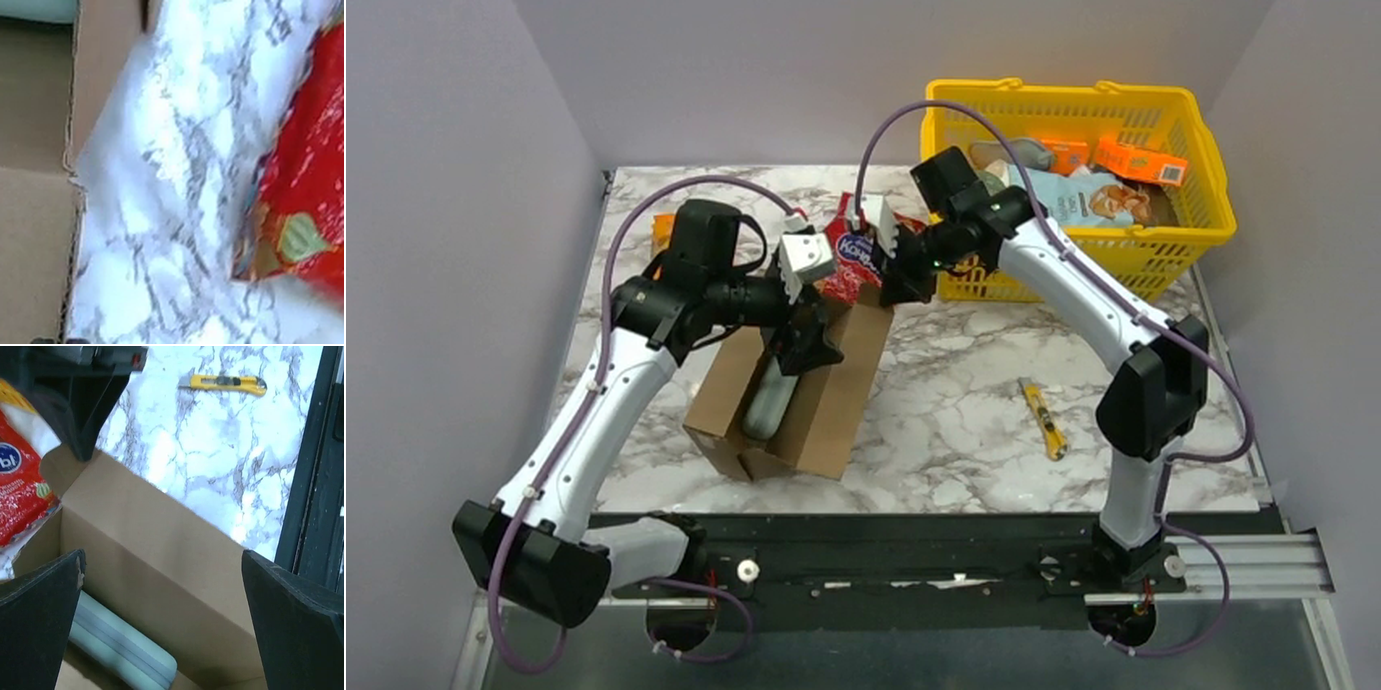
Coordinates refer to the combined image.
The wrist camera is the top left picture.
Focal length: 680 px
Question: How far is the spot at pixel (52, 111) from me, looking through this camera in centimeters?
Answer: 19.5 centimetres

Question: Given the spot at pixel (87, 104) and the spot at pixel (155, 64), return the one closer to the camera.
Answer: the spot at pixel (87, 104)

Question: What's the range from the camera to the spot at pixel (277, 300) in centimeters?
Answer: 33.1 centimetres

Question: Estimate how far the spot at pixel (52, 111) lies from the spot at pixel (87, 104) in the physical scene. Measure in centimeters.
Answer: 1.7 centimetres

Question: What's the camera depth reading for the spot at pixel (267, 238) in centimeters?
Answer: 30.3 centimetres

